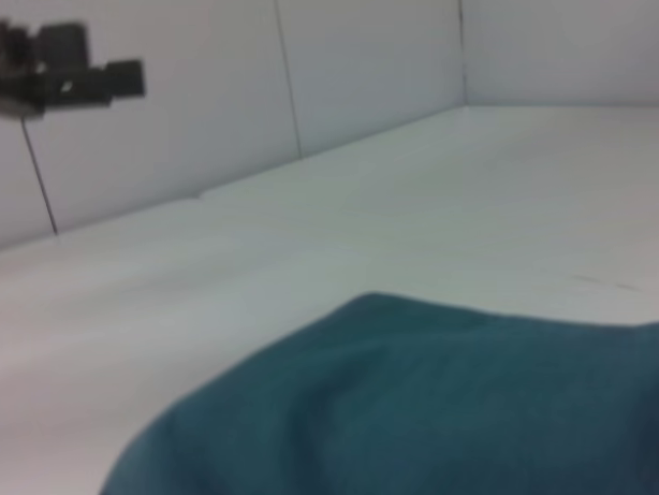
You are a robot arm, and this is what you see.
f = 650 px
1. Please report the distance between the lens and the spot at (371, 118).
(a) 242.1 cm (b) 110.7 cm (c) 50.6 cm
b
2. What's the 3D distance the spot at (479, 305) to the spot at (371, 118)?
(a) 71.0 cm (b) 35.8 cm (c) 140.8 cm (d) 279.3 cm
a
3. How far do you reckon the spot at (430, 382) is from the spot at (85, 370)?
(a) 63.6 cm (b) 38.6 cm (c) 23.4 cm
c
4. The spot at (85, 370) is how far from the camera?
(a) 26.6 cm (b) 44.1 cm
b
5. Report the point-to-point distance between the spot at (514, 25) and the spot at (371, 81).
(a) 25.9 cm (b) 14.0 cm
a
